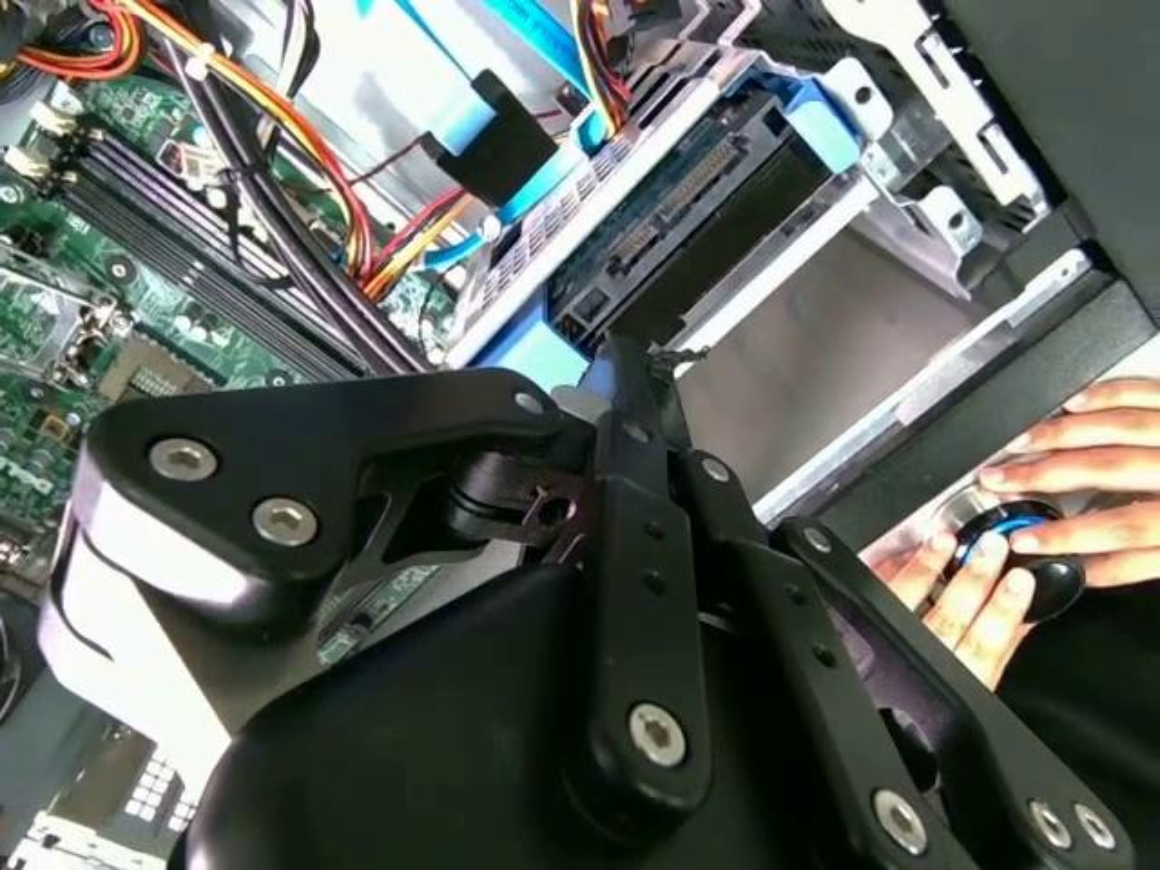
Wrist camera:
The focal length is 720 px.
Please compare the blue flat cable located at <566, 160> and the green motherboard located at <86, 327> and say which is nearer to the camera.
The blue flat cable
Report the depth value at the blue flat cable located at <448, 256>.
24.4 cm
